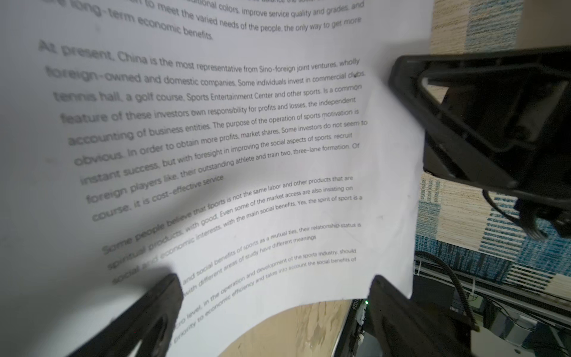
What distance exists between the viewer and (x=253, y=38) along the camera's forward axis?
103 millimetres

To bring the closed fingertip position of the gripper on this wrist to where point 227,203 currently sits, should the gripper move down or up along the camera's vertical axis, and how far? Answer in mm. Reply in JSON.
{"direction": "up", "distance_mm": 36}

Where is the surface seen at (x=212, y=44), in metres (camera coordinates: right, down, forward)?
(-0.030, -0.056, 0.091)

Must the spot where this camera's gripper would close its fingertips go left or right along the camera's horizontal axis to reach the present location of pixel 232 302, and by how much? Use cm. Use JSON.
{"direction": "left", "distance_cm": 2.8}

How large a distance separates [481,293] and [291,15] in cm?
80.1

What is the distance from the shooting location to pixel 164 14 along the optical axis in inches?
3.04

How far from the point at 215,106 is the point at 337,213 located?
0.107 metres

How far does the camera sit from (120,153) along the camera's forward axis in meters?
0.072

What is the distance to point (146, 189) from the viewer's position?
7.9cm

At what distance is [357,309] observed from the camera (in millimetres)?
329

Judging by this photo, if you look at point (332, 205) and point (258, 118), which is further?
point (332, 205)

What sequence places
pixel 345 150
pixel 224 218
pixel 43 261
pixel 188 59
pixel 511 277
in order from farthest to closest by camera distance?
pixel 511 277, pixel 345 150, pixel 224 218, pixel 188 59, pixel 43 261

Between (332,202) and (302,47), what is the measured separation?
95 millimetres

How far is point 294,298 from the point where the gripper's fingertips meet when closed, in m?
0.084

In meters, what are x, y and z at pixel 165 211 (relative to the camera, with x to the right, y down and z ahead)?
(-0.048, 0.014, 0.085)

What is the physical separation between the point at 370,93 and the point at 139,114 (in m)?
0.123

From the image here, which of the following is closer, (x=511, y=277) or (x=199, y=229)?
(x=199, y=229)

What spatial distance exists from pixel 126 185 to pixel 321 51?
0.116 metres

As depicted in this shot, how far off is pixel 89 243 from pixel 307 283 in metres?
0.144

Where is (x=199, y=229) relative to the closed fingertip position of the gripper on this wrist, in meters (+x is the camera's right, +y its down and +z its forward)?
(-0.038, -0.026, 0.004)

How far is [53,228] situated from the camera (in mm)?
62

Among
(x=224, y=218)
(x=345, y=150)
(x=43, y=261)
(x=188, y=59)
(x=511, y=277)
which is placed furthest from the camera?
(x=511, y=277)

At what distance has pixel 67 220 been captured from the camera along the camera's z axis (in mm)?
64

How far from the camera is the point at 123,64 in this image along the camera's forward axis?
0.231ft

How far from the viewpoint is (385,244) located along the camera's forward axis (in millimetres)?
159

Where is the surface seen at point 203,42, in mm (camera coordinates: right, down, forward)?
(-33, -55, 88)

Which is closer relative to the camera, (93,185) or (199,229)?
(93,185)
